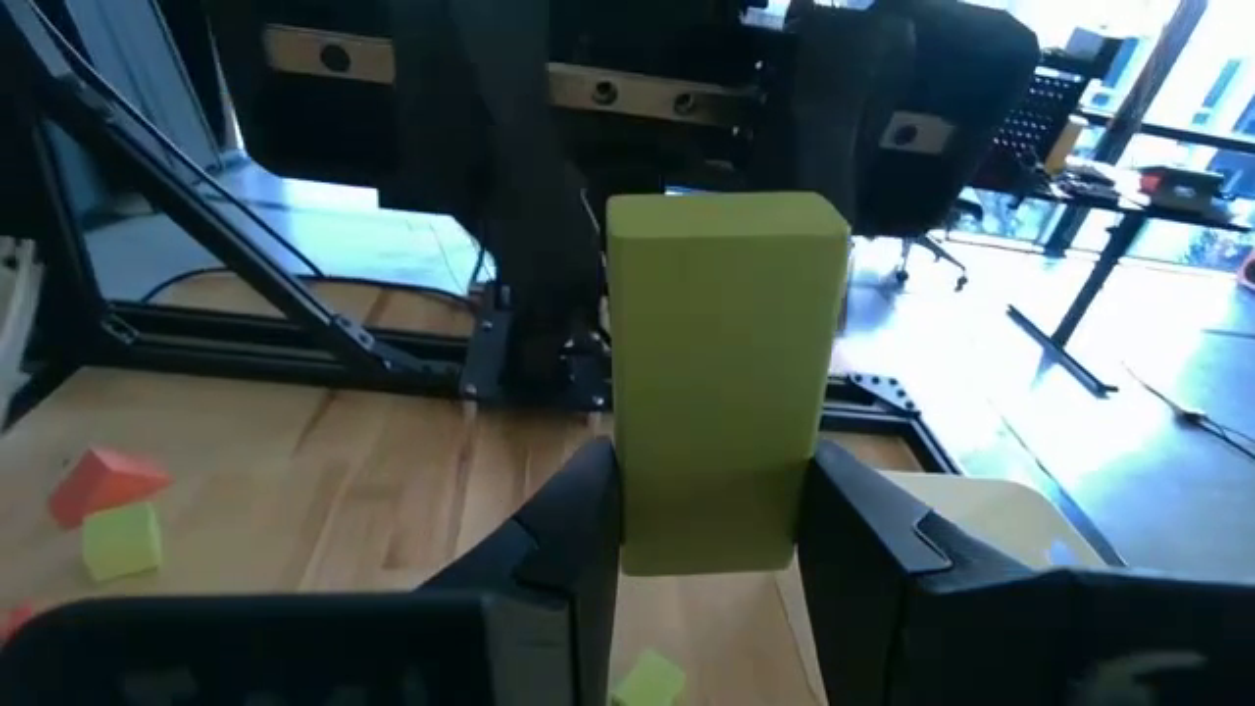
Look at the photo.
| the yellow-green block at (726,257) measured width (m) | 0.029 |
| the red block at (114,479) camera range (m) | 0.394 |
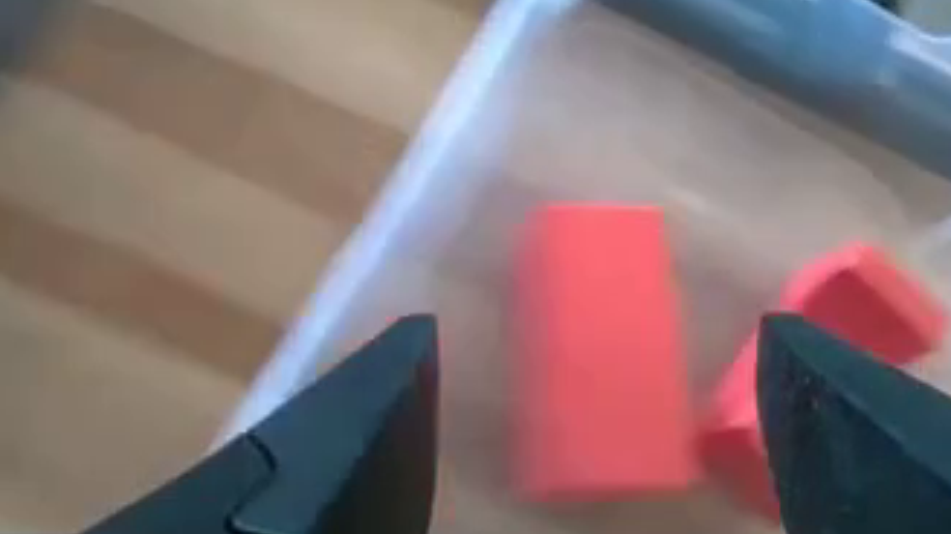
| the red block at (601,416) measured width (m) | 0.035 |
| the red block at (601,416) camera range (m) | 0.193 |
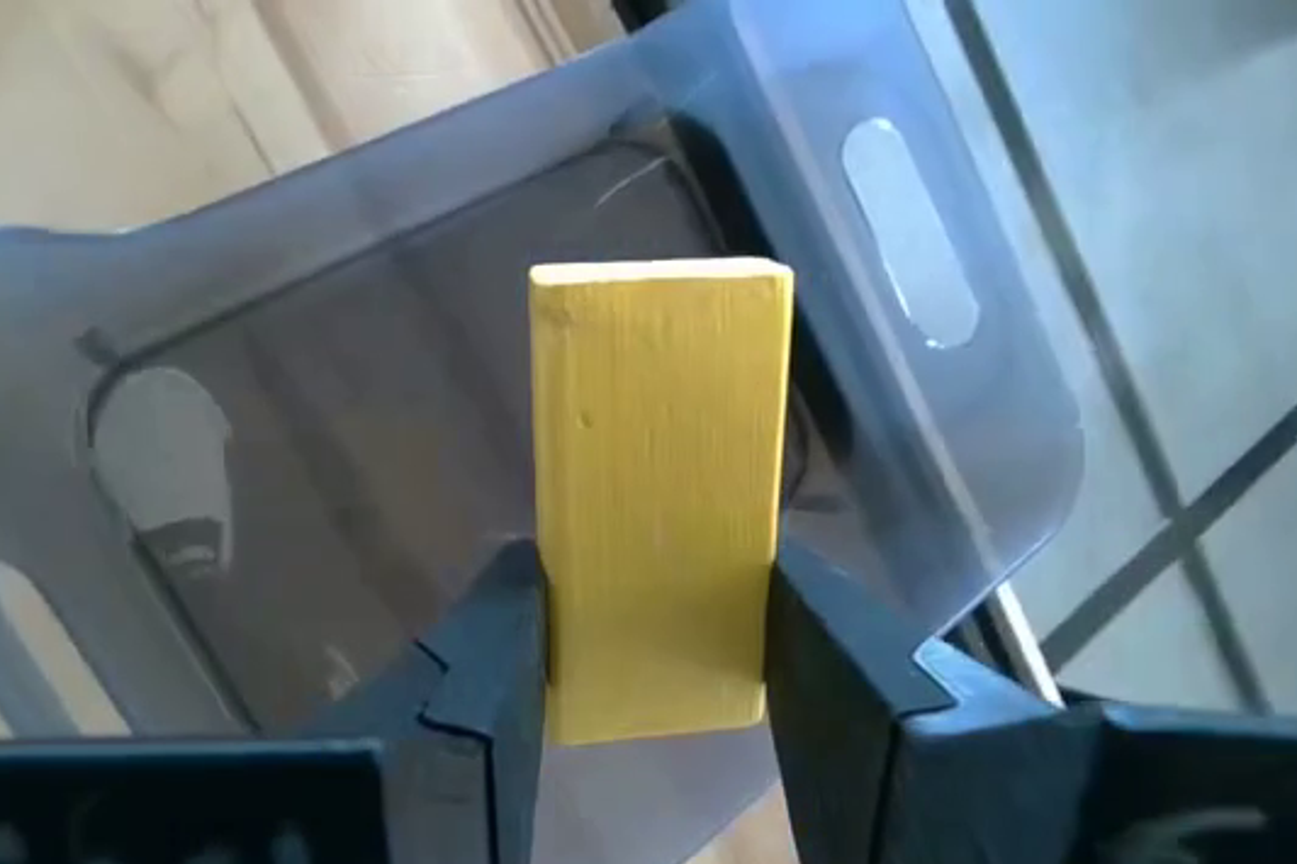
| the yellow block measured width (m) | 0.029 |
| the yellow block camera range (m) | 0.089 |
